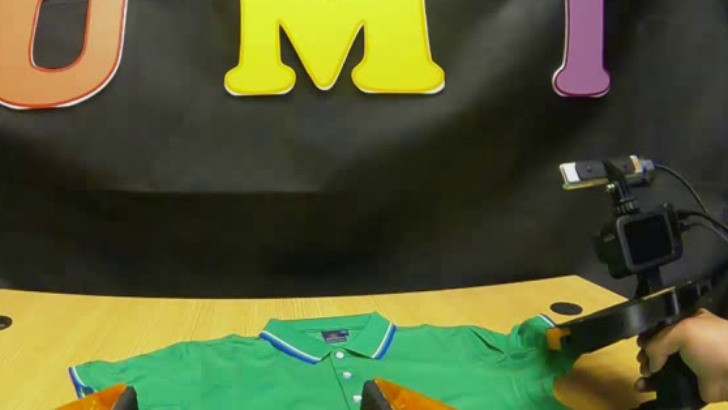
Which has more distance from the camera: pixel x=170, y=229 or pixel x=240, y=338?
Pixel x=170, y=229
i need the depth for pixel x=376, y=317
509 millimetres
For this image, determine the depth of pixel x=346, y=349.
428 millimetres
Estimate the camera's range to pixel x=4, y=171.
486 millimetres
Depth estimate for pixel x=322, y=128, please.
613 millimetres
